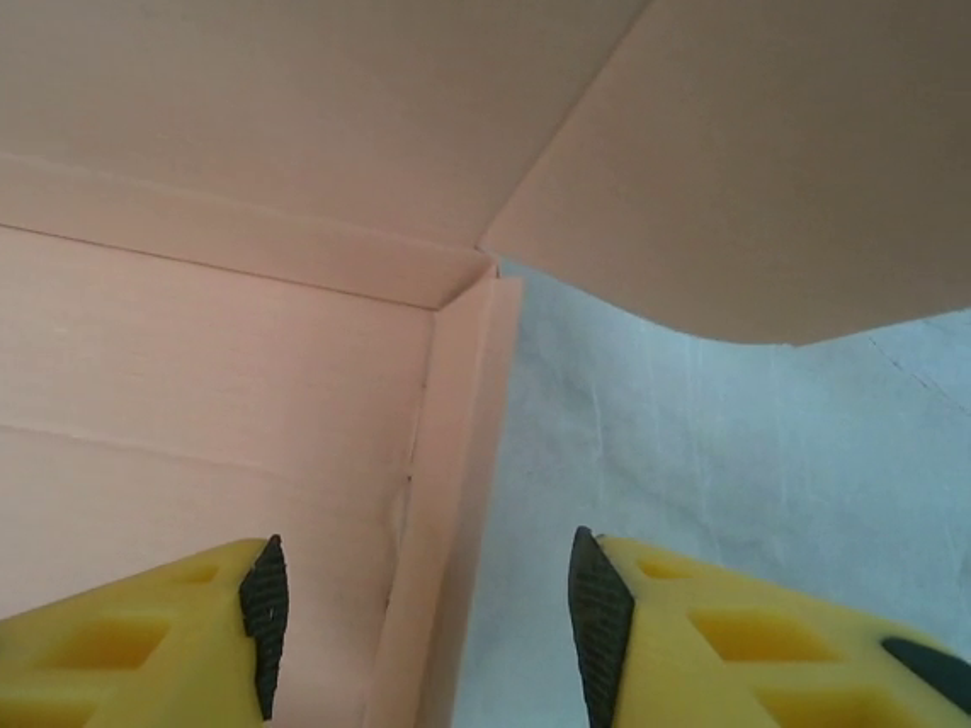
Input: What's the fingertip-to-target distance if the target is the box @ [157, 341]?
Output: roughly 8.1 cm
